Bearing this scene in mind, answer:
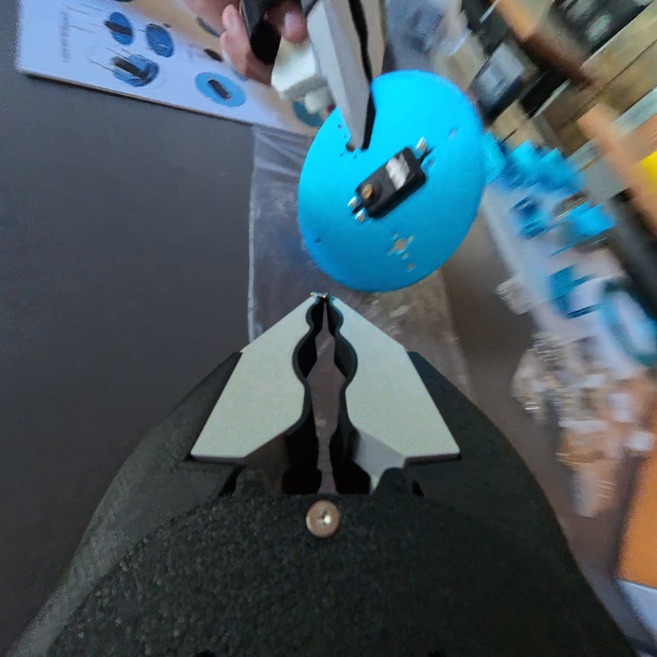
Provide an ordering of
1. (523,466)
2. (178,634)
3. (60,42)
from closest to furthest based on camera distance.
(178,634)
(523,466)
(60,42)

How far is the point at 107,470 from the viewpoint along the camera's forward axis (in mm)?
117

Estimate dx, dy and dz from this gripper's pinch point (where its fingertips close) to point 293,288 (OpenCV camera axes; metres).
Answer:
(-0.023, -0.013, 0.039)

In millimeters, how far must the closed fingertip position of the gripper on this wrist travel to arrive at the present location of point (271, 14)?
163

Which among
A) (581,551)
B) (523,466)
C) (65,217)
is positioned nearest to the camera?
(523,466)

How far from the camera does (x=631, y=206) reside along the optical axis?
0.937 meters

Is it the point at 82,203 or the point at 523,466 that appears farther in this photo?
the point at 82,203

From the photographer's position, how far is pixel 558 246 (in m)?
0.388

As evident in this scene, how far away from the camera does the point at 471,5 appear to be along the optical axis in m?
1.243

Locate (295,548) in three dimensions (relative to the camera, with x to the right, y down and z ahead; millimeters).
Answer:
(-5, 37, 46)

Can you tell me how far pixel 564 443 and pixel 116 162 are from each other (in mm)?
402

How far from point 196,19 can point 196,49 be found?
4.7cm

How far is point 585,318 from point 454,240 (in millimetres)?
294

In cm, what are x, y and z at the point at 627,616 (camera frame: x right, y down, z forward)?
(22.0, 21.2, 20.3)

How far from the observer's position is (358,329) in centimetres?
10.7

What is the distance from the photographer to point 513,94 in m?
0.477

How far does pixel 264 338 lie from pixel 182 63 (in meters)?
0.273

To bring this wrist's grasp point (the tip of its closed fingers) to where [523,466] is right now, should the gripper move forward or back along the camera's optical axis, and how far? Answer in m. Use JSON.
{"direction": "back", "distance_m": 0.091}

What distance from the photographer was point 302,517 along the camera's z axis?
5.0cm

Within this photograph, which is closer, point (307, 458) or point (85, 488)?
point (85, 488)

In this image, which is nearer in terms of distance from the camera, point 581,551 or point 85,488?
point 85,488

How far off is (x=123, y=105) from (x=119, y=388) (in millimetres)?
197

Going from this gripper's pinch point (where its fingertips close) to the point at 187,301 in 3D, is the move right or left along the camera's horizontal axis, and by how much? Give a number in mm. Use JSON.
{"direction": "left", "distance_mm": 80}

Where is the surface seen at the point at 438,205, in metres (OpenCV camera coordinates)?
(0.063, -0.070, 0.158)

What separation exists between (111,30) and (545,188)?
55.8cm

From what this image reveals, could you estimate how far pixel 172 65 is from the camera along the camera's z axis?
0.731 ft

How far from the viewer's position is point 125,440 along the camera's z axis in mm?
124
